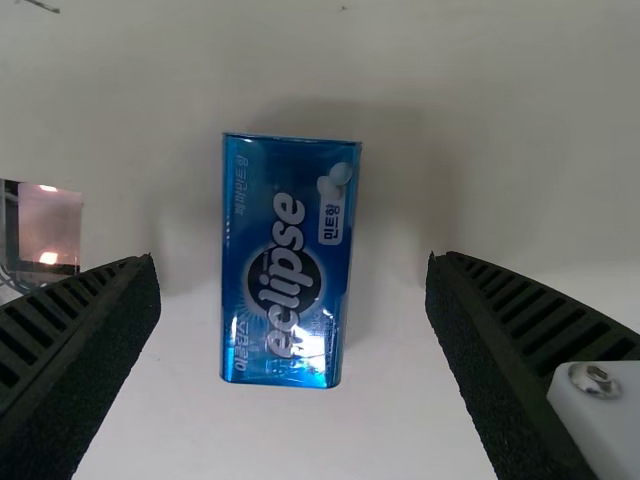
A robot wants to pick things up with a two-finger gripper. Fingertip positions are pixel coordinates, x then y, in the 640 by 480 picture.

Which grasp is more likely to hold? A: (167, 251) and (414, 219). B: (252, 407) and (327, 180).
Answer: A

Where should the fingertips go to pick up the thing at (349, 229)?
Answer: [[197, 252], [380, 263]]

